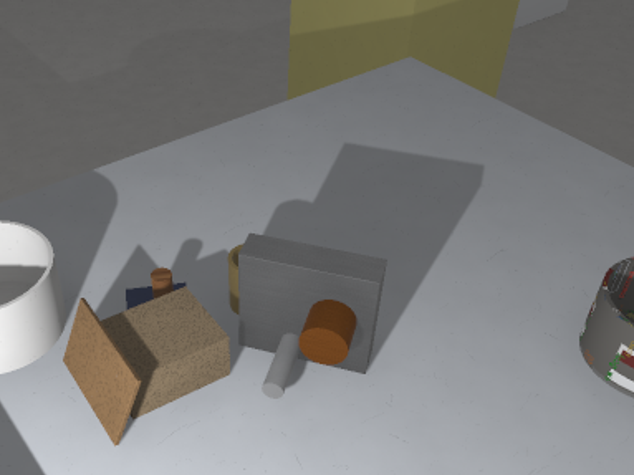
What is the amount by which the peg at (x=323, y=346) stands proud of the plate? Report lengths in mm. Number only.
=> 37
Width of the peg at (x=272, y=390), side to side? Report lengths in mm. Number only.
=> 20
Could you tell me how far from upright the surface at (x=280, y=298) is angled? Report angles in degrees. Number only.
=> 0
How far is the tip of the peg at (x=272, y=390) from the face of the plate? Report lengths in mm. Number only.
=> 63
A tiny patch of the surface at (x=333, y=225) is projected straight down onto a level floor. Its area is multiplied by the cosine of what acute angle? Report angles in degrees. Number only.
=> 0
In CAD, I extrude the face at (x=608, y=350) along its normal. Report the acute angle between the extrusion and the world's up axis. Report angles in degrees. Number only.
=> 89
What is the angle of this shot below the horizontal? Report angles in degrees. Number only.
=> 37
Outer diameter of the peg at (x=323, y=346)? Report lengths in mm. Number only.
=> 43
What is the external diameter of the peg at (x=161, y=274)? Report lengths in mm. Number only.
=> 21
